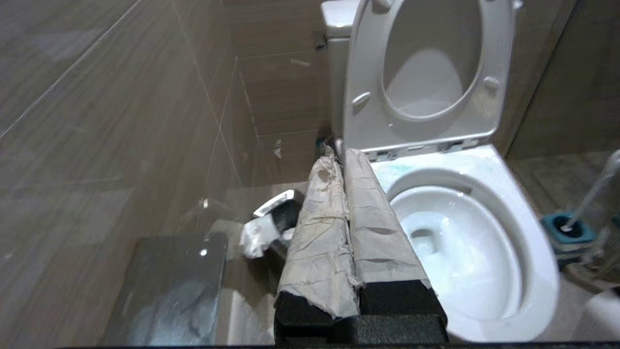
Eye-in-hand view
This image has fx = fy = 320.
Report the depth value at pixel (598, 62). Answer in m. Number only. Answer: 1.023
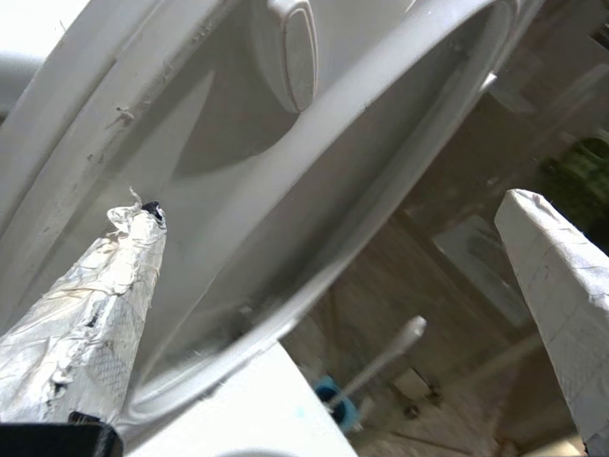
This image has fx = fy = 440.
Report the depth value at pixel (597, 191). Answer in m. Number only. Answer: 1.494
